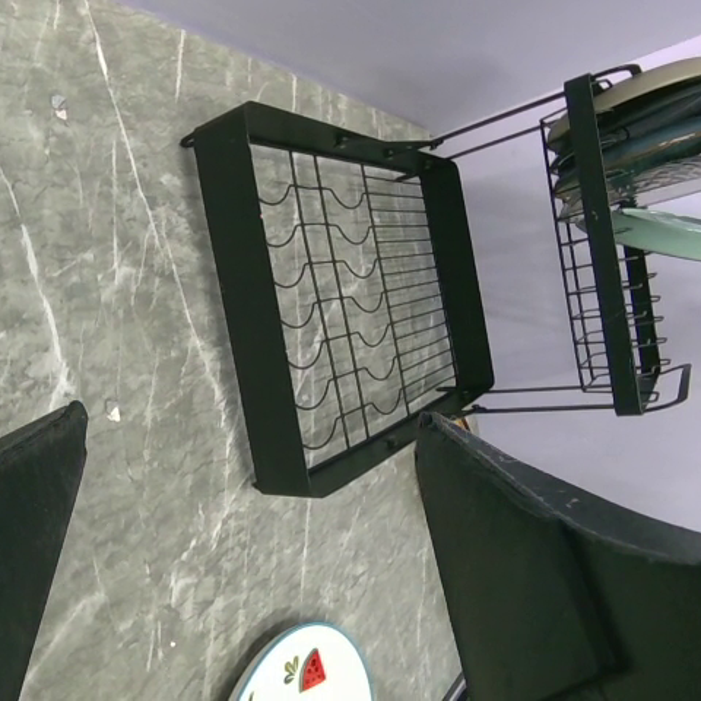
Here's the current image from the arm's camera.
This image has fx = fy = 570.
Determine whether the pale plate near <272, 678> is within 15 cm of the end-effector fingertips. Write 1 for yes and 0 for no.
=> 0
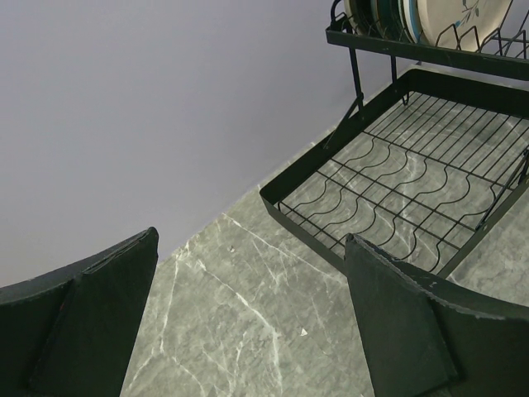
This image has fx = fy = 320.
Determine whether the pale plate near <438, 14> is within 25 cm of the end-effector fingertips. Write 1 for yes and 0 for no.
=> 0
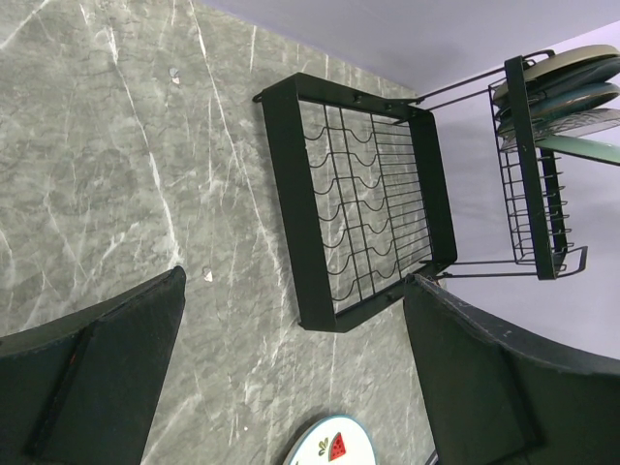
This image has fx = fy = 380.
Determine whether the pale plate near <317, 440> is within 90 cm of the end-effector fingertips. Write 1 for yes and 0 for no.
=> 1
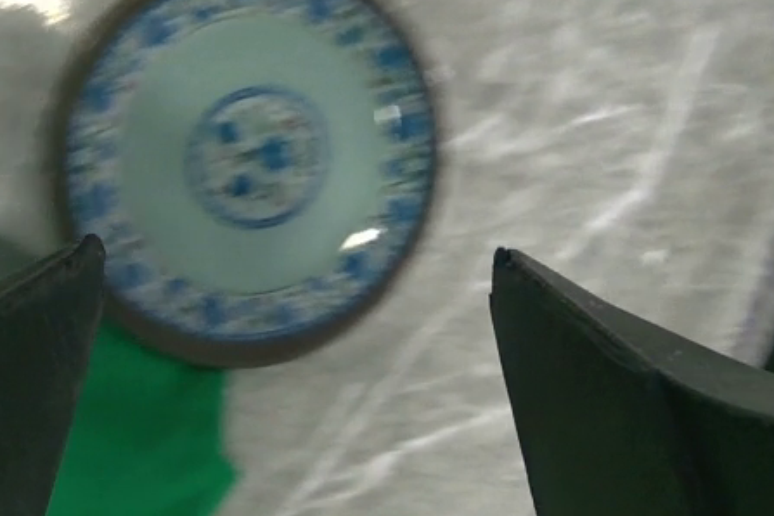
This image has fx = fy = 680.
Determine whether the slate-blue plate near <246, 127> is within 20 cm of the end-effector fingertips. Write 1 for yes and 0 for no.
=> 1
